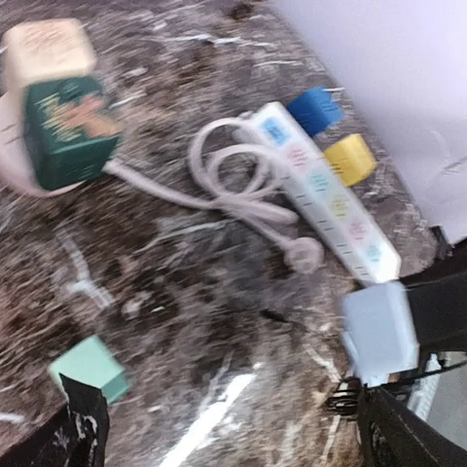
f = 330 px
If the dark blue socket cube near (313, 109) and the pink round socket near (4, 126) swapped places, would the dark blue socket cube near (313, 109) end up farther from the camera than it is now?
no
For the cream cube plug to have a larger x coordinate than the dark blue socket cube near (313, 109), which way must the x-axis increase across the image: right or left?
left
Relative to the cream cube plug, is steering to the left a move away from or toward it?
toward
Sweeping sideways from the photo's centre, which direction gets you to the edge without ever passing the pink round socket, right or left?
right
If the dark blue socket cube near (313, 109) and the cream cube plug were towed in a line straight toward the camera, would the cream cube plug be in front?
yes
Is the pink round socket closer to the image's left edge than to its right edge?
yes
